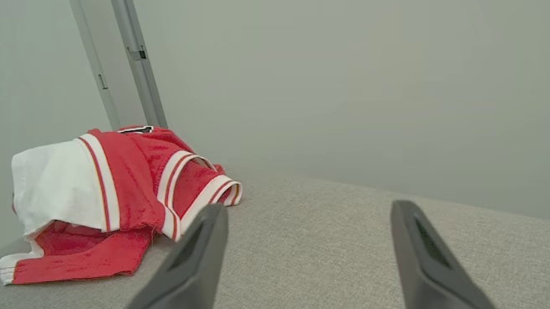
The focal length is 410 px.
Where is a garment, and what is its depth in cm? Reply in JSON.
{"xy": [117, 185], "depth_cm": 39.9}
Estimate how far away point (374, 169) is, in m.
0.769
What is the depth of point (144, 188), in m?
0.396
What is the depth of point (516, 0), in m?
0.537
